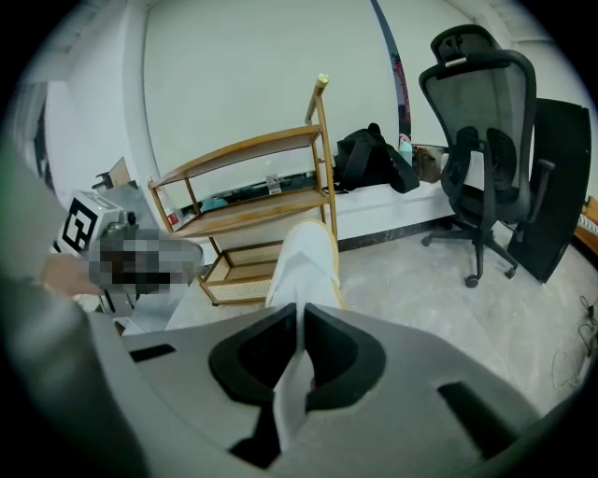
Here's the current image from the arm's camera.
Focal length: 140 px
**Question:** How far into the scene is the spot at 282,144, counting from the camera?
Options: 70.4cm | 111.3cm | 44.5cm
**Answer:** 44.5cm

**Question:** Find the depth of the spot at 390,260.
Options: 144.1cm | 274.4cm | 75.7cm
**Answer:** 75.7cm

**Question:** Camera-to-spot at 393,151 range?
Options: 28.1cm | 6.9cm | 57.0cm | 13.9cm
**Answer:** 57.0cm

**Question:** distance from camera to the spot at 291,161?
Options: 162.1cm | 81.4cm
**Answer:** 81.4cm

**Question:** Let me know the depth of the spot at 182,228.
Options: 51.9cm | 170.5cm | 309.0cm | 94.1cm
**Answer:** 51.9cm

**Question:** How far from the camera would you say the spot at 418,145 is?
Options: 73.1cm | 38.3cm | 20.1cm | 139.5cm
**Answer:** 73.1cm

**Question:** Could you work out the distance between the spot at 182,228 and the spot at 418,145?
Options: 99.7cm | 152.6cm | 233.4cm
**Answer:** 152.6cm

